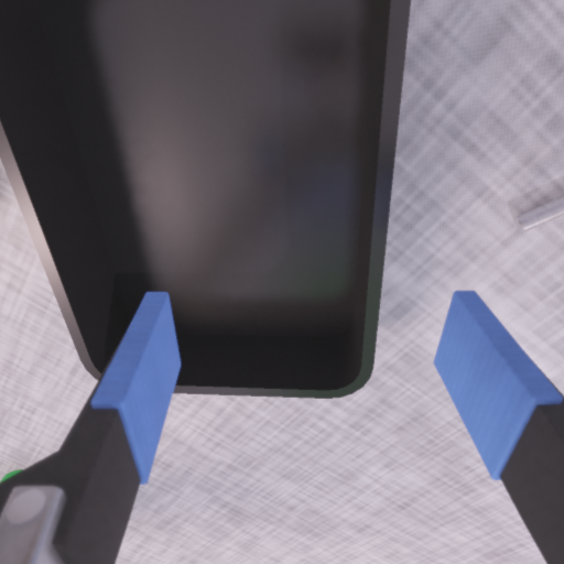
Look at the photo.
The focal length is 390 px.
**Question:** Distance of the tray at (204, 164) from the lens (millimeters)?
**Answer:** approximately 187 mm

**Question:** Distance of pixel (470, 262) from the lens (millimeters)?
**Answer:** approximately 204 mm

**Question:** Distance of pixel (12, 404) from the lens (millimeters)?
**Answer:** approximately 290 mm

**Question:** Distance of pixel (404, 402) from the lens (millimeters)?
**Answer:** approximately 256 mm

**Question:** Distance of pixel (422, 274) from the lens (millimeters)?
**Answer:** approximately 209 mm

**Question:** Distance of pixel (167, 170) from the lens (millimeters)?
**Answer:** approximately 190 mm

**Question:** Please report the distance between the lens and pixel (315, 218). Use millimeters.
**Answer:** approximately 196 mm

**Question:** Would you say pixel (118, 235) lies more than 300 mm from where the camera is? Reply YES or NO.
**Answer:** NO

